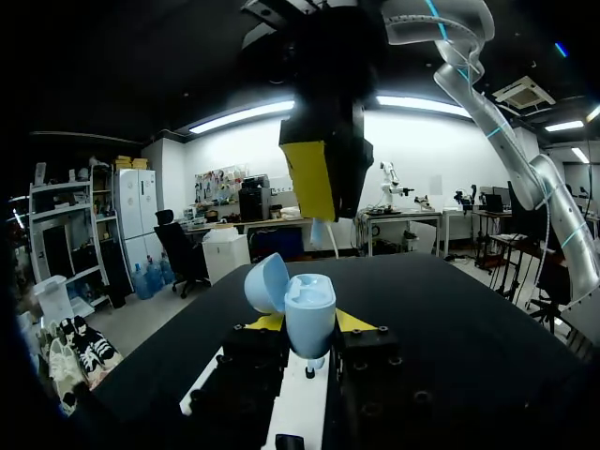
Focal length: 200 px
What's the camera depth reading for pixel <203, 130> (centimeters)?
Around 275 cm
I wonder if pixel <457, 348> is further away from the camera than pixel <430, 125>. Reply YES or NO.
NO
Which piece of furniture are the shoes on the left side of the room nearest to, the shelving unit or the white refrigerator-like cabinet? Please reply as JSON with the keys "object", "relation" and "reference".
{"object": "shoes", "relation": "near", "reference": "shelving unit"}
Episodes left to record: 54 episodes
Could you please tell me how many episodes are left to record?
There are 54 episodes left to record.
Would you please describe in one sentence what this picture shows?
A robot gripper holds a small item above a black table in a workshop-like room, with another robot arm, desks, shelves and chairs in view.
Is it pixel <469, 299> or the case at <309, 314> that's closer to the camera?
The case at <309, 314>
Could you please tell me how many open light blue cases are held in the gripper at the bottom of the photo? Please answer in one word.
One
